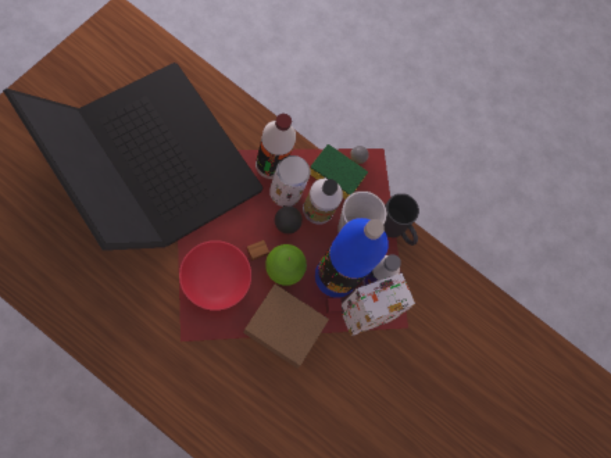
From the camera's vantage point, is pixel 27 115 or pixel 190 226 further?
pixel 190 226

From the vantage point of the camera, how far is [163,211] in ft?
4.613

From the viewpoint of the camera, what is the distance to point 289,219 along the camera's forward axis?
4.592 ft

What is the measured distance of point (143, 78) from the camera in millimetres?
1494

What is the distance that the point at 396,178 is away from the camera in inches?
89.76

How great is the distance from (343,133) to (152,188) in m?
1.009

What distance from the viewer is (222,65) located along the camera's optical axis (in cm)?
230.6

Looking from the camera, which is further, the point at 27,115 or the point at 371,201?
the point at 371,201

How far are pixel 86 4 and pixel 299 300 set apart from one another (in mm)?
1456

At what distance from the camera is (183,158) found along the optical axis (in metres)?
1.449

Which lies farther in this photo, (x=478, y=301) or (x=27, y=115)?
(x=478, y=301)

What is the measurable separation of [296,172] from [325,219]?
0.452 feet

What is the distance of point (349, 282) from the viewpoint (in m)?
1.307

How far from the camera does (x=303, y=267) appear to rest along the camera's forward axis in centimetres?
136.7

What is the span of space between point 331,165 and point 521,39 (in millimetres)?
1415

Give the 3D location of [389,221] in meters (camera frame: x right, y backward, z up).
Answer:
(0.169, -1.419, 0.015)

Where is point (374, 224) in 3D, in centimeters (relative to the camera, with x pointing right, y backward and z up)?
(11.2, -114.8, 0.8)

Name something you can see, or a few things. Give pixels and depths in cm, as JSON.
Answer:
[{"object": "can", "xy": [289, 181], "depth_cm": 135.4}, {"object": "bottle", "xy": [322, 200], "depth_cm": 137.1}, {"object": "bowl", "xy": [215, 275], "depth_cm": 139.2}]
